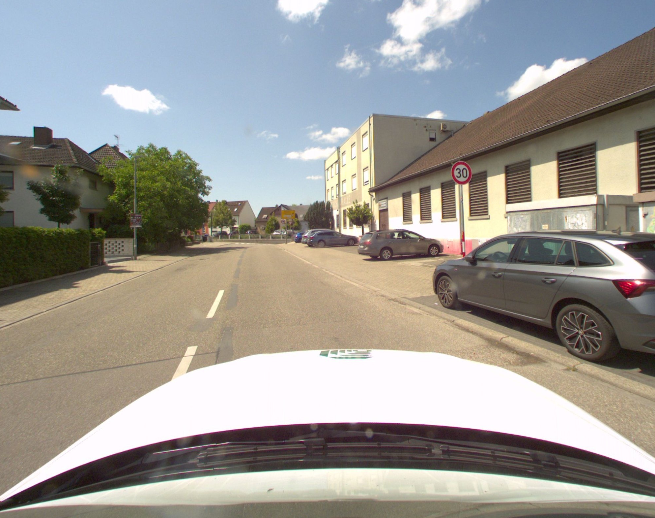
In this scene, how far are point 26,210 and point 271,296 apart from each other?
25.2m

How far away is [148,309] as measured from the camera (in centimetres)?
696

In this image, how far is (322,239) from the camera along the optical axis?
2852cm

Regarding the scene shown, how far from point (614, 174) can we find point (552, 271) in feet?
26.7

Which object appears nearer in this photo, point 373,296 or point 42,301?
point 373,296

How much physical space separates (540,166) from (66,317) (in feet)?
48.5

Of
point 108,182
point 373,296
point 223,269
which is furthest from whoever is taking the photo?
point 108,182

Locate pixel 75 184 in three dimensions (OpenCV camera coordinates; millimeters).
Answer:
(-11457, -3415, 14895)

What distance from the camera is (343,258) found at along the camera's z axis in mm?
17116

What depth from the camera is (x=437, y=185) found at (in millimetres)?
18097

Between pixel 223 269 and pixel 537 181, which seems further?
pixel 223 269

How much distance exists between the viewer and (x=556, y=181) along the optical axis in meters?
10.9

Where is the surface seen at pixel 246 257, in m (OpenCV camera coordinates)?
(-4.83, -0.14, 19.79)

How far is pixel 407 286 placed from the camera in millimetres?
8604

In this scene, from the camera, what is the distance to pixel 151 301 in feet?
26.1

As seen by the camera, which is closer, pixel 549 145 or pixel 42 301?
pixel 42 301

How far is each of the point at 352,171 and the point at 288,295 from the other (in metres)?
27.6

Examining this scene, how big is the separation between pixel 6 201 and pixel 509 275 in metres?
15.1

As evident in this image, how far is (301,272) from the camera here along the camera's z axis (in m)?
12.3

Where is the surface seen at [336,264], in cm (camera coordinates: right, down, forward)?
(45, 23, 1456)

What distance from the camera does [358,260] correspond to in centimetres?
1615

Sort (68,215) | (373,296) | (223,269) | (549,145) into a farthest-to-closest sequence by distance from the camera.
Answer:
1. (68,215)
2. (223,269)
3. (549,145)
4. (373,296)

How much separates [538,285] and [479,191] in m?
12.2
